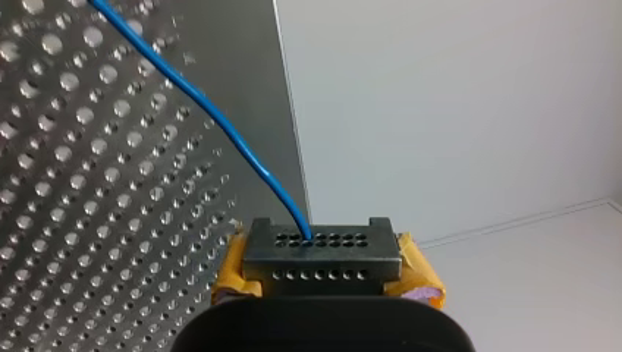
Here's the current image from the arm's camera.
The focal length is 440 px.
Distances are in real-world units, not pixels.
> What's the length of the vector from the spot at pixel (470,200) to the spot at pixel (123,207)? Tell me briefly.
approx 43.5 in
> distance camera the spot at pixel (181,115)
Tell me briefly.
Maybe 10.0 in.
> Would the spot at pixel (470,235) be farther from the viewpoint than the spot at pixel (123,207)? Return a boolean.
true
> what depth is the spot at pixel (195,143) at
Tell me briefly.
It's 10.4 in away.
> Estimate, in the real 3D scene, the distance from the spot at pixel (470,97) to the spot at pixel (181,115). Tell me briefly.
36.5 in
> What distance separates the spot at pixel (373,96) from the camera? Tell me briefly.
It's about 38.9 in away.
